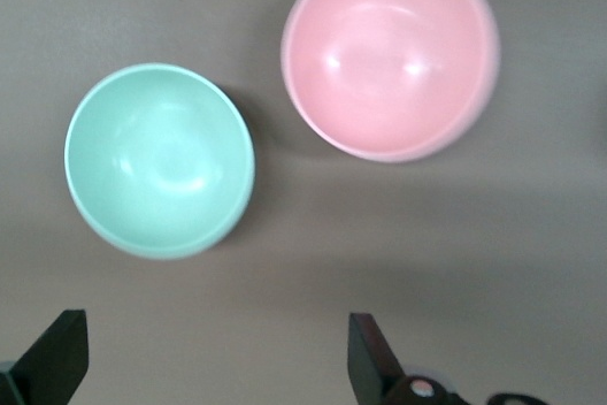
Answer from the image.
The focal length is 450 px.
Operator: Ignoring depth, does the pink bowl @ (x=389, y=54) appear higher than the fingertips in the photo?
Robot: yes
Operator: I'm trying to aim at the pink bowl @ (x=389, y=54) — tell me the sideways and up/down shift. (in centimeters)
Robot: right: 11.5cm / up: 11.8cm
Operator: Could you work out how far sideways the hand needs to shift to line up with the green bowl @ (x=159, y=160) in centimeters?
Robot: left: 6.2cm
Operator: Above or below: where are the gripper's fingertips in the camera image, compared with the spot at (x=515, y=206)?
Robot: below
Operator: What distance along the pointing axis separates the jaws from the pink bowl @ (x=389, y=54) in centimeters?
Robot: 18.1cm
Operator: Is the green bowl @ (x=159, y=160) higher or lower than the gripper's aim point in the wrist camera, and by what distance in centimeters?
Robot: up: 3.7cm
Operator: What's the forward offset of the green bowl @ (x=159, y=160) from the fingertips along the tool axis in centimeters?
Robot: 20.2cm
